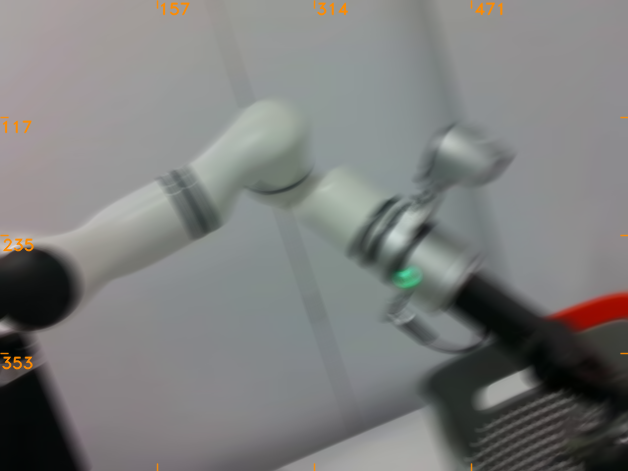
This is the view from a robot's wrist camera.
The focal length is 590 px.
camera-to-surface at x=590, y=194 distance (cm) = 70.5
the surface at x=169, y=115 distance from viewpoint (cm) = 84.8
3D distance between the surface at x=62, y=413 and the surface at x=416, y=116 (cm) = 68.4
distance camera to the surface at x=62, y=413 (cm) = 89.2
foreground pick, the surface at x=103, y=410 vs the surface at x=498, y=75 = surface at x=498, y=75
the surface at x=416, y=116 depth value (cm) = 87.5
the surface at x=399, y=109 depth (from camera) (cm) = 87.1
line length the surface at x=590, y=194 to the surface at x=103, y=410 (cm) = 73.6
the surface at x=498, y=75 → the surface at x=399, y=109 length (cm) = 15.2
